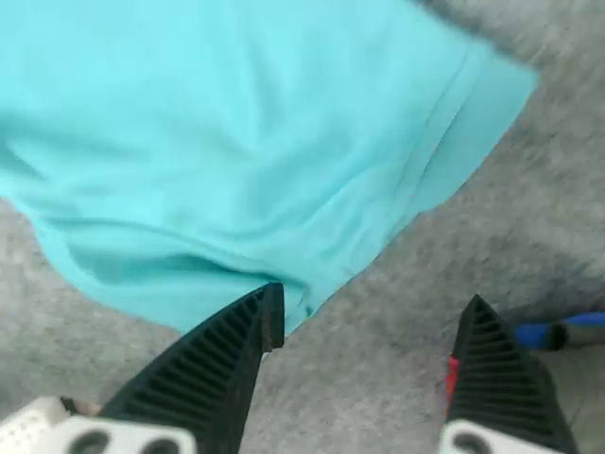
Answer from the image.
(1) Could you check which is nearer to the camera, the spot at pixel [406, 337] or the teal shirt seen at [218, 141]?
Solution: the teal shirt seen at [218, 141]
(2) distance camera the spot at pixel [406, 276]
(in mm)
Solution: ~216 millimetres
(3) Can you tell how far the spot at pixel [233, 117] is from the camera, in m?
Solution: ~0.184 metres
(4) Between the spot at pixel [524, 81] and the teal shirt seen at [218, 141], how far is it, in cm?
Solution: ~13.0 centimetres
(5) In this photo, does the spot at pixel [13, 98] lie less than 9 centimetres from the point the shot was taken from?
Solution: nope
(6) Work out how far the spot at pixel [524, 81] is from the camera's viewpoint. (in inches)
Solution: ~6.9 inches
